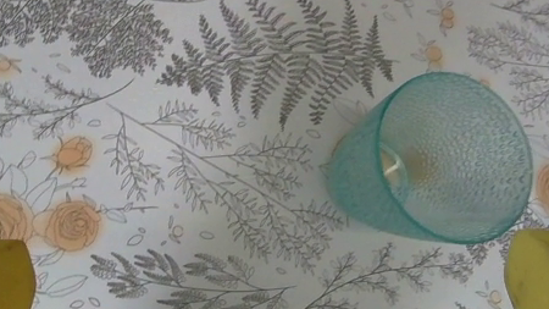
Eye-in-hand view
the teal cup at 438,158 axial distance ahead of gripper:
0.16 m
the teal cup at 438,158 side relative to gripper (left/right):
right
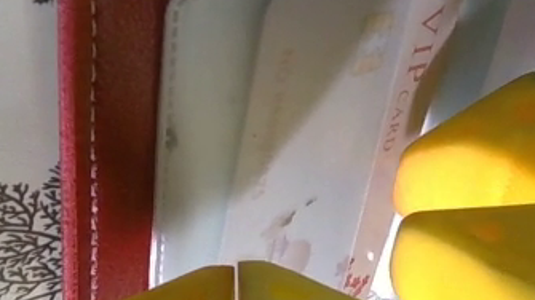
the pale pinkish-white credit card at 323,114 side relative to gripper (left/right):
right
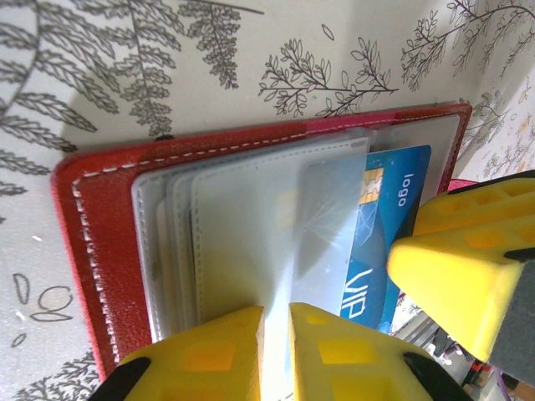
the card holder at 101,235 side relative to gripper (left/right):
left
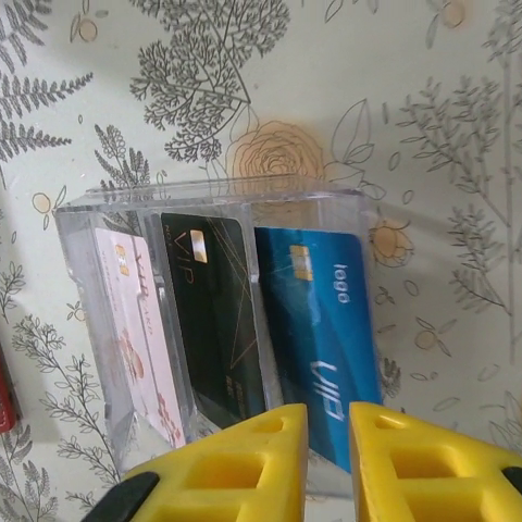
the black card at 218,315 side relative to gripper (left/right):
left
